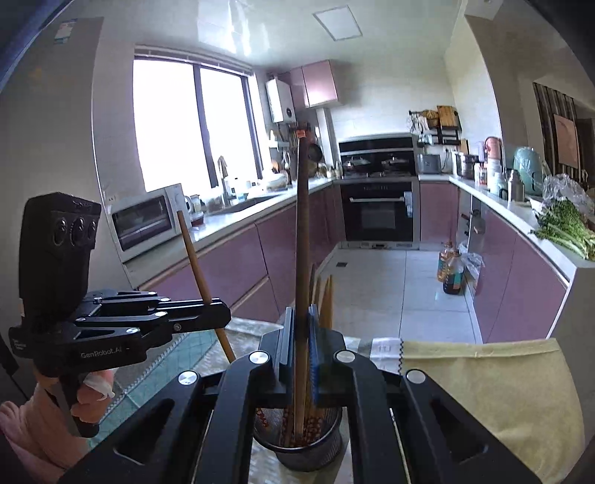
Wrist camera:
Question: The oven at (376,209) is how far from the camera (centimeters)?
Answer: About 225.0 cm from the camera.

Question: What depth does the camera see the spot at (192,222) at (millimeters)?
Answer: The camera is 1128 mm from the spot at (192,222).

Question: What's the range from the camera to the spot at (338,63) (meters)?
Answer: Somewhere near 2.061 m.

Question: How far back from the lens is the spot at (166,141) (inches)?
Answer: Close to 50.9 in.

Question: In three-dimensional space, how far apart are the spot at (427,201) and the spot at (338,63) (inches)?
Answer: I get 80.0 in.

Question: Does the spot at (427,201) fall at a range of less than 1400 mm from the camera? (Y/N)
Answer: N

